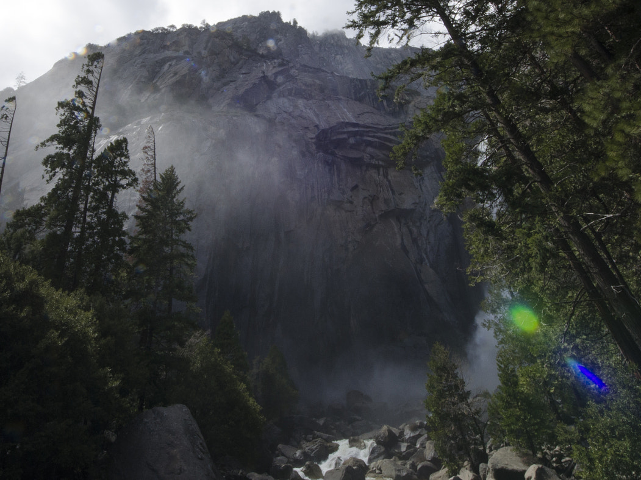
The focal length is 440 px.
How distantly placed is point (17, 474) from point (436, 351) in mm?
21973

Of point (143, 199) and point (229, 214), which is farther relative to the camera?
point (229, 214)

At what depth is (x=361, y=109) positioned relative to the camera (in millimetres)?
65952

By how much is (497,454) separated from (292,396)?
24189 mm

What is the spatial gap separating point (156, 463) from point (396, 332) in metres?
47.4

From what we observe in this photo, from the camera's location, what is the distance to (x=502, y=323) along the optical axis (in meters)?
23.9

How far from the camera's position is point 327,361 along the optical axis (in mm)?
55477

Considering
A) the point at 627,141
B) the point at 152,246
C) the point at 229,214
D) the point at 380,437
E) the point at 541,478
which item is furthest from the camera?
the point at 229,214

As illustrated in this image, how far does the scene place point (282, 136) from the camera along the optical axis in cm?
5903

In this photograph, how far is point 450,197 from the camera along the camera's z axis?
39.4 ft

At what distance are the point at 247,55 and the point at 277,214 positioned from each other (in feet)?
109

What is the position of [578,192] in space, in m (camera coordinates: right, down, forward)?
(5.51, -1.05, 10.88)

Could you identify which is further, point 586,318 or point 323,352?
point 323,352

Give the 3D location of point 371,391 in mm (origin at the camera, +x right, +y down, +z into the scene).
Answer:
(5385, 18151, 54656)

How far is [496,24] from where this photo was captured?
11.5 m

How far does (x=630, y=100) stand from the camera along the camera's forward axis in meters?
7.72

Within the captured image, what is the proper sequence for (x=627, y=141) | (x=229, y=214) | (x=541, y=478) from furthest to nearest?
(x=229, y=214) → (x=541, y=478) → (x=627, y=141)

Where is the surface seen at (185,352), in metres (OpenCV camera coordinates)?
(-7.83, 6.43, 24.26)

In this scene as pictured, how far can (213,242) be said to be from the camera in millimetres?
47889

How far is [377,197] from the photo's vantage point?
59.5 meters

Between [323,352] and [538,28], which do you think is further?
[323,352]

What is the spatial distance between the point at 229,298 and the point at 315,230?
48.3 feet

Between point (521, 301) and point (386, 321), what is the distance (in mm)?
36901
